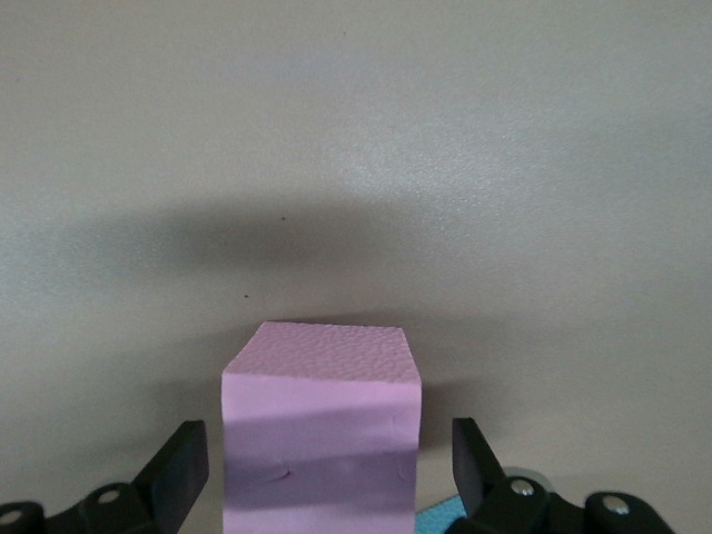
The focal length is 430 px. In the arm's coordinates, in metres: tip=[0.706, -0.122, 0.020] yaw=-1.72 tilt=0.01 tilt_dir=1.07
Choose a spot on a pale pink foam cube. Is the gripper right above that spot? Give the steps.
Pale pink foam cube: pixel (323, 428)
Going straight down, the gripper lands at: (330, 425)
Error right in the image ≈ 0.001 m
Error up in the image ≈ 0.016 m
Image right, in the arm's axes = (cos(yaw), sin(yaw)) = (cos(-1.72), sin(-1.72)) = (-0.149, -0.989)
Image up, in the arm's axes = (-sin(yaw), cos(yaw)) = (0.989, -0.149)
Move = error right × image right + error up × image up = 0.001 × (-0.149, -0.989) + 0.016 × (0.989, -0.149) = (0.016, -0.003) m
Target = tip + move = (0.706, -0.122) + (0.016, -0.003) = (0.722, -0.125) m
Distance to move = √(0.016² + (-0.003)²) = 0.016 m
Lined up (within 0.02 m)? 0.016 < 0.02, so yes
